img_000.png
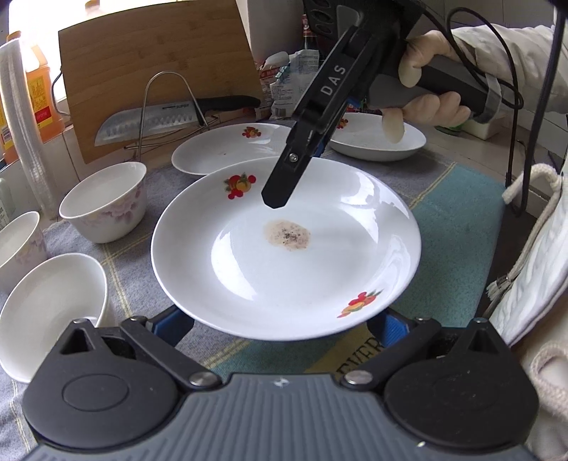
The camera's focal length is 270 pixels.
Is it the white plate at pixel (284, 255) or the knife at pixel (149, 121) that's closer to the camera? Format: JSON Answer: {"answer": "white plate"}
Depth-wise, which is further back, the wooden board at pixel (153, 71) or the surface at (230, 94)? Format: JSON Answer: {"answer": "surface at (230, 94)"}
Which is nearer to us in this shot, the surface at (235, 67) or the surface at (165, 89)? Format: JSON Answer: {"answer": "surface at (165, 89)"}
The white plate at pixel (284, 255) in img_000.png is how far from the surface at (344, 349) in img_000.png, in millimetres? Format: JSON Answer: {"answer_mm": 72}
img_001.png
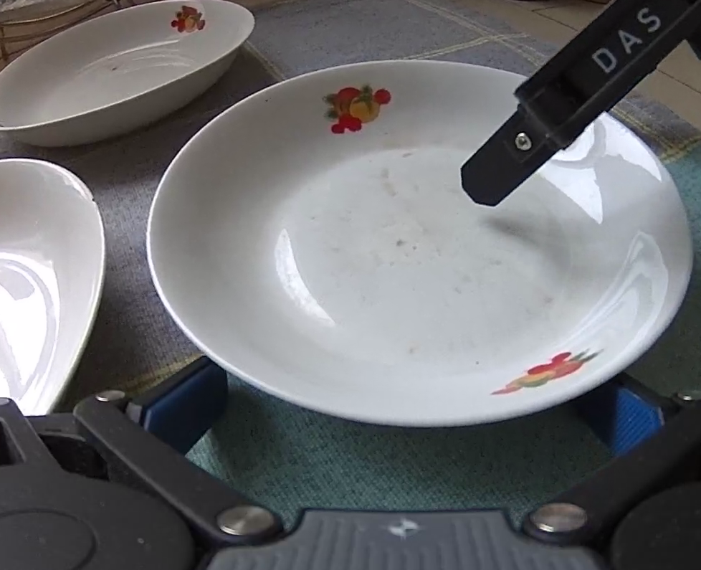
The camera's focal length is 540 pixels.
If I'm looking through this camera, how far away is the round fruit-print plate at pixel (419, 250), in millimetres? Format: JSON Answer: {"answer_mm": 183}
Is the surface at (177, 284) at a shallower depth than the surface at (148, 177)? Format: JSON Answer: {"answer": true}
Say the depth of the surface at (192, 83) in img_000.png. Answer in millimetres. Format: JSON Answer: {"answer_mm": 372}
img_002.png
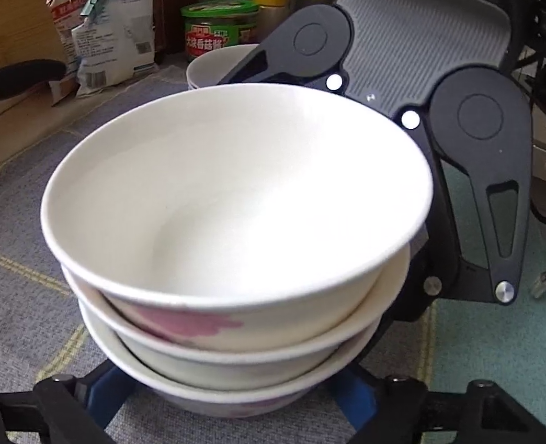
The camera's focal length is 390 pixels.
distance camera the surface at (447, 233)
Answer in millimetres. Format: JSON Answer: {"answer_mm": 127}
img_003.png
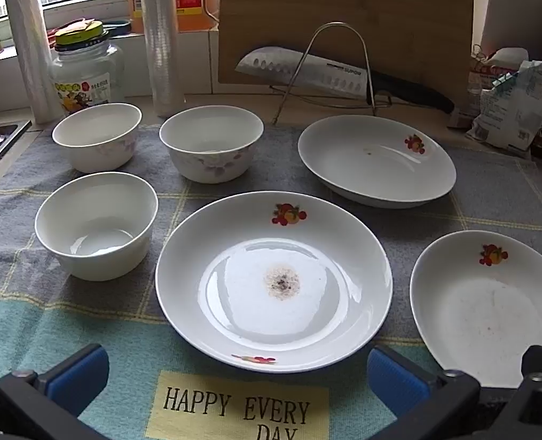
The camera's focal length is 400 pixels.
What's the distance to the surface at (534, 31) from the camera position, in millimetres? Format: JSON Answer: {"answer_mm": 494}
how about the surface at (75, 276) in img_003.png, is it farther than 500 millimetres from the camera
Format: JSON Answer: {"answer": false}
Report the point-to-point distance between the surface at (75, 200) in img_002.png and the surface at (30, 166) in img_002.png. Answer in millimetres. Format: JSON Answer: {"answer_mm": 205}
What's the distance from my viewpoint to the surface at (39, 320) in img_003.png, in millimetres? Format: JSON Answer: {"answer_mm": 273}
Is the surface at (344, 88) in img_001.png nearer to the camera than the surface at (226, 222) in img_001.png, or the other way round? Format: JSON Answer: {"answer": "surface at (226, 222) in img_001.png"}
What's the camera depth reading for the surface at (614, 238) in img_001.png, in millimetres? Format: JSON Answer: {"answer_mm": 165}
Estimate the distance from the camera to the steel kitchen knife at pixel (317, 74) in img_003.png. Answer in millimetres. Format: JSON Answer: {"answer_mm": 493}
